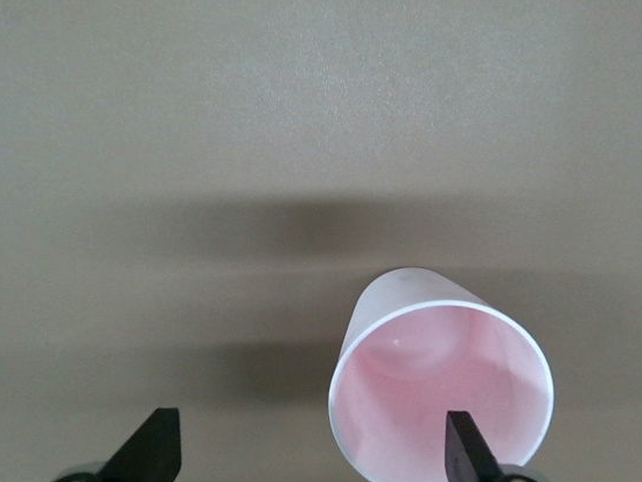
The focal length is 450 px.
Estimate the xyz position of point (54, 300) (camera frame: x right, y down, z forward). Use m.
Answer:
(-0.134, 0.030, 0.232)

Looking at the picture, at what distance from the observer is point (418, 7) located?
20.0 centimetres

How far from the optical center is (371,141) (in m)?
0.212

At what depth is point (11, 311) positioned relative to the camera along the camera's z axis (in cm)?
23.4

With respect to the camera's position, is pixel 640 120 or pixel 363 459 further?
pixel 640 120

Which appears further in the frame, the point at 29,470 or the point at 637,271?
the point at 29,470

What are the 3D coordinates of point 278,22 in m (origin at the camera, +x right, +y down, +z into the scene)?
(-0.019, -0.097, 0.203)

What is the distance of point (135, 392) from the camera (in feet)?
0.791

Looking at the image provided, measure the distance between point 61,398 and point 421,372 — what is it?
0.624 ft

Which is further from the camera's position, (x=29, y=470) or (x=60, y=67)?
(x=29, y=470)

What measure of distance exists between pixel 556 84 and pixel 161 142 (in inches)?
7.29

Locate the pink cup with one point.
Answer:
(439, 403)

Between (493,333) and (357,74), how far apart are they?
0.429 ft

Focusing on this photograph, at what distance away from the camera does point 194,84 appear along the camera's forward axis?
210 millimetres

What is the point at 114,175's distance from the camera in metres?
0.219

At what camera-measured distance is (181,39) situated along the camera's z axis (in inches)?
8.12

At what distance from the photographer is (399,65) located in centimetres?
20.5

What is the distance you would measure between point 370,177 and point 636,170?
0.423 feet
